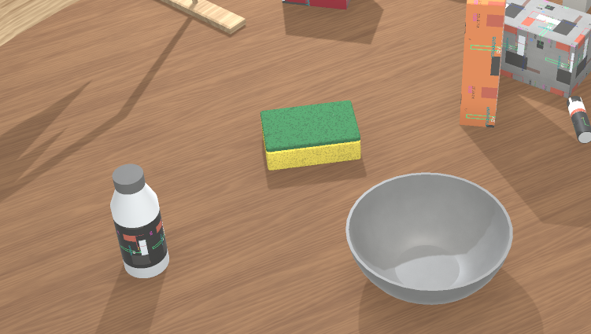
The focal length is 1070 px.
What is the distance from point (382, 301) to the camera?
1.06m

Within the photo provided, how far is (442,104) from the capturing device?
4.210 feet

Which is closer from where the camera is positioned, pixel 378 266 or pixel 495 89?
pixel 378 266

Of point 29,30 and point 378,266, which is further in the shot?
point 29,30

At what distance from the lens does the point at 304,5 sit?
57.40 inches

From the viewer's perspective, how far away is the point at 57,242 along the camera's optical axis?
3.764ft

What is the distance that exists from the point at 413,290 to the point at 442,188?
15.5cm

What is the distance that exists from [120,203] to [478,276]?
35.7 centimetres

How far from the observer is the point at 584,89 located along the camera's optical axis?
4.230 feet

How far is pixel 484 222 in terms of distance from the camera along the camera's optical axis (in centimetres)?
108.6

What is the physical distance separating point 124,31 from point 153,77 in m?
0.12

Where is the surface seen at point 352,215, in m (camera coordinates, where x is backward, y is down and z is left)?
(-1.069, 0.049, -0.057)

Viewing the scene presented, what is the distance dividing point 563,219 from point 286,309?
31.1 cm

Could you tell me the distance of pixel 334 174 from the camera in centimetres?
120.2

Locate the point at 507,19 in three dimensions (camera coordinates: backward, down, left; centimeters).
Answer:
(-127.6, -17.6, -25.2)

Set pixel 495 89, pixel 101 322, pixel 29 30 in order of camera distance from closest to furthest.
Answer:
pixel 101 322 < pixel 495 89 < pixel 29 30

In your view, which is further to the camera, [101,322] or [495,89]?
[495,89]

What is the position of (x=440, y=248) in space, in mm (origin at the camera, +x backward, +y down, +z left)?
(-1103, 84, -149)

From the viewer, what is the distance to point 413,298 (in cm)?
100.4

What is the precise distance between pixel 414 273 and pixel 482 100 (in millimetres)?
250

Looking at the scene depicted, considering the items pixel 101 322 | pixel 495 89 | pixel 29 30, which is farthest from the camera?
pixel 29 30

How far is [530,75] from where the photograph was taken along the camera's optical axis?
129.1cm

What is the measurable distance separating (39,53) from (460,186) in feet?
2.02
